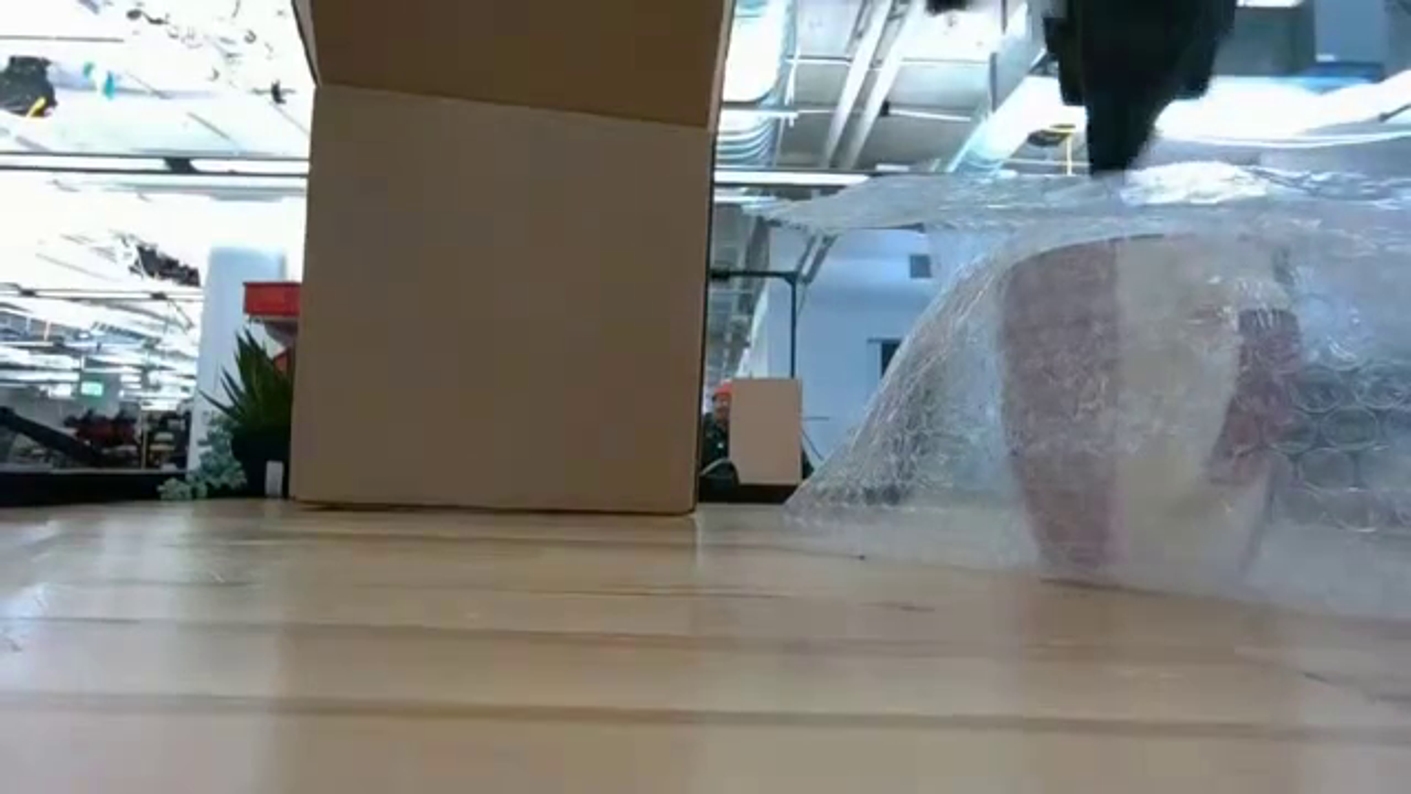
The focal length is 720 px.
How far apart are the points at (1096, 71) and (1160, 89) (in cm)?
2.0
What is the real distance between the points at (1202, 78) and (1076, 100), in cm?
4.8
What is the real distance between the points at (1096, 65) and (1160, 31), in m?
0.018
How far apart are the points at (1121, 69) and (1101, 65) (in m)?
0.006
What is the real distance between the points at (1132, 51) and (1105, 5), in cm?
1.8
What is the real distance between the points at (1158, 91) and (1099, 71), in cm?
1.9
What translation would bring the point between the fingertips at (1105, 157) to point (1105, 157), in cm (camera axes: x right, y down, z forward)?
-0.1, 0.0, -0.1
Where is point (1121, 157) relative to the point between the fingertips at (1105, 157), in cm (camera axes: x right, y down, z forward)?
0.4, 0.0, -0.1
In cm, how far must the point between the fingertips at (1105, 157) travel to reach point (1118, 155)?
0.5
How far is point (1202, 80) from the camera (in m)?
0.294
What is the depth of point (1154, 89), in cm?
22.0
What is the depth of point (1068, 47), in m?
0.269
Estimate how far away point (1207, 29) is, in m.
0.234
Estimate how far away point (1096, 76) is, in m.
0.228
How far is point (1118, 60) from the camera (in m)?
0.224
